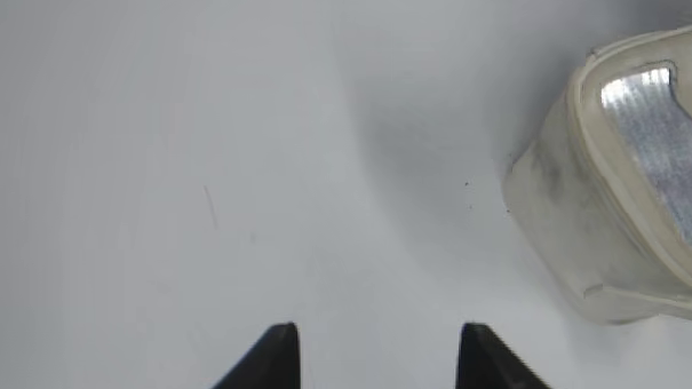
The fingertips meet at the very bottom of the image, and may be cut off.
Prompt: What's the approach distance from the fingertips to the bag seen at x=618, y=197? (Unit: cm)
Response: 16 cm

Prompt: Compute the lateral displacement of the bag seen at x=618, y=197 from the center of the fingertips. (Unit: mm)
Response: right: 120 mm

